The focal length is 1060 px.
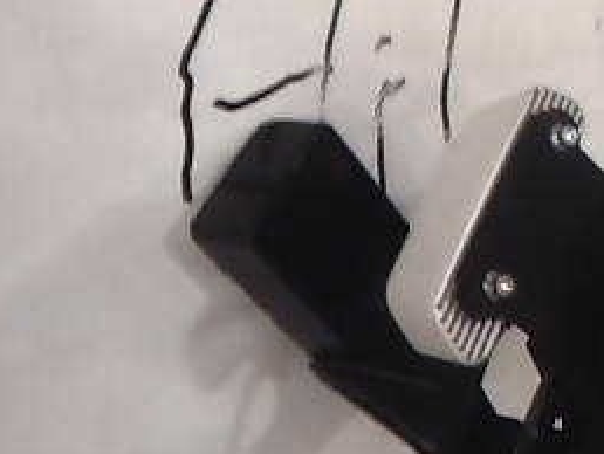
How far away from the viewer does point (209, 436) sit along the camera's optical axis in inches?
15.29

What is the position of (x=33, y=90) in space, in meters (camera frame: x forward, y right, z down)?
(0.314, -0.073, -0.038)

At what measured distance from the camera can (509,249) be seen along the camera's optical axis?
25.6cm

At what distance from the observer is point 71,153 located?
0.33 m

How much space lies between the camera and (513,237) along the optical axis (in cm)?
25.7

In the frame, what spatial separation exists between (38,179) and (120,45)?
0.147 ft

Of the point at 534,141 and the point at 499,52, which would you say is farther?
the point at 499,52

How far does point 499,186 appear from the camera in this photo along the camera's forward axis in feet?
0.83

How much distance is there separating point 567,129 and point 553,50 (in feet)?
0.48

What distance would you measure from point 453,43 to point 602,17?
0.236 ft

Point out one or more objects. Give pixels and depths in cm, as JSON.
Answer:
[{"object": "eraser", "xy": [296, 230], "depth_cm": 33.4}]

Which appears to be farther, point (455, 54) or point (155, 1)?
point (455, 54)

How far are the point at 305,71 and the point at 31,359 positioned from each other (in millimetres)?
121

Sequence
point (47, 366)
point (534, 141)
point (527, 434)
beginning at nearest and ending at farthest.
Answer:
point (534, 141) < point (527, 434) < point (47, 366)

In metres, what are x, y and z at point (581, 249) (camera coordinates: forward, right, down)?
(0.271, 0.073, 0.006)

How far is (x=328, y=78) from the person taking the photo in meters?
0.36

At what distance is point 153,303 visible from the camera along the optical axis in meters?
0.36

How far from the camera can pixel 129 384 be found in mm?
365
